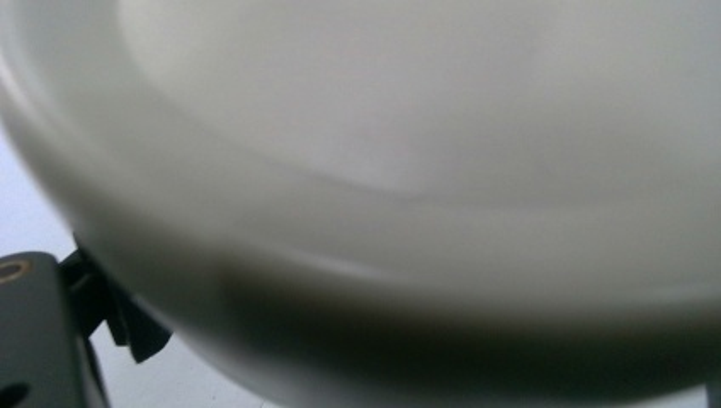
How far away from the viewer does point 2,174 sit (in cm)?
23.7

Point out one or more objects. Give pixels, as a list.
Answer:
- bowl (408, 170)

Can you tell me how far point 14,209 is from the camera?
0.222 m

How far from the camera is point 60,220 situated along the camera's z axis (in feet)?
0.718
